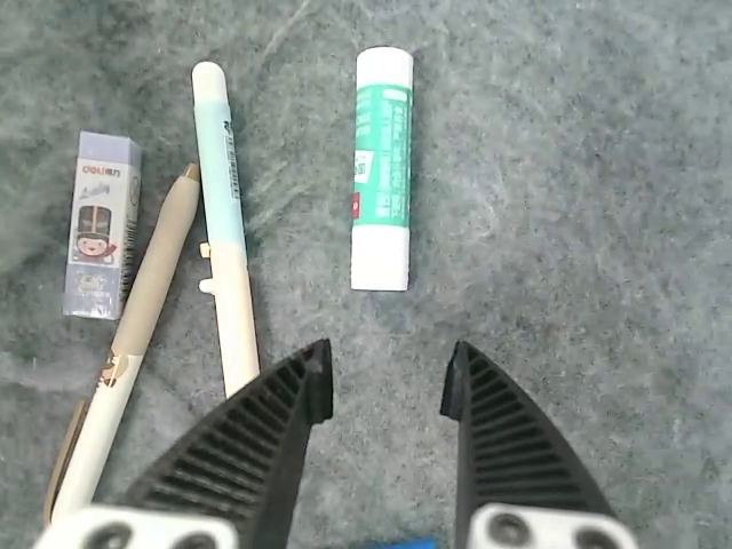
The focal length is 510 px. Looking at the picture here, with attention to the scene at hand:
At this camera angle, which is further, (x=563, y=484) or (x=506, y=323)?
(x=506, y=323)

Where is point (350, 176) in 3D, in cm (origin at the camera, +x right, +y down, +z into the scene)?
(-1.0, -3.6, 19.1)

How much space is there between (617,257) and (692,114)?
6.5cm

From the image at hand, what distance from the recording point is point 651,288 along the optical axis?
20.0cm

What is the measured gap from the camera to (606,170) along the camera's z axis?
20.0 cm

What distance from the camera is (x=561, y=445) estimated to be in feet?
0.310

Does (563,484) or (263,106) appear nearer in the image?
(563,484)

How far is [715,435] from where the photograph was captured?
0.199m

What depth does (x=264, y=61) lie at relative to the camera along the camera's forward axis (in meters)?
0.189

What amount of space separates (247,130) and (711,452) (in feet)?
0.700

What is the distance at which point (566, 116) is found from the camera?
0.199 metres

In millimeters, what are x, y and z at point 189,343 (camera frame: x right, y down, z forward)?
(-67, 25, 185)

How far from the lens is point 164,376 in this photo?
0.184 m

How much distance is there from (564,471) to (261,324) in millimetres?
124

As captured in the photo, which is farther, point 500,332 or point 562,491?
point 500,332

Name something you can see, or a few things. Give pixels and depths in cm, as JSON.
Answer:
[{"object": "pale mint-and-white pen", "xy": [224, 217], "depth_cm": 17.9}, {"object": "lavender boxed eraser", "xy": [102, 222], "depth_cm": 17.1}, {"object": "green-and-white glue stick", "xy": [382, 168], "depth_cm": 17.7}]

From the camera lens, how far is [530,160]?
0.197 meters

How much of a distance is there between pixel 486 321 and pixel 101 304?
13.5 centimetres
